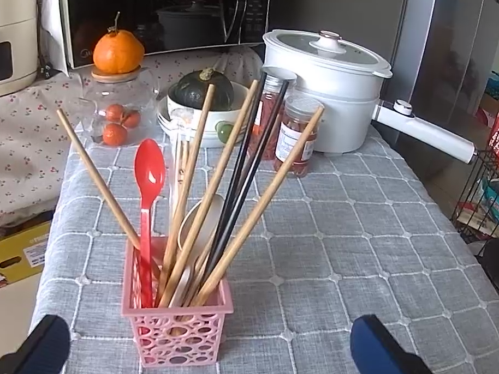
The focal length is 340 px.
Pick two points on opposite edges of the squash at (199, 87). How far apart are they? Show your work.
Real span ~ 9.9 cm
Opposite edges: (174, 85), (233, 91)
Apparent span = sqrt((233 - 174)**2 + (91 - 85)**2) = 59 px
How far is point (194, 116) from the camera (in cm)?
50.4
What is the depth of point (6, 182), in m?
0.601
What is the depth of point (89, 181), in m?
0.469
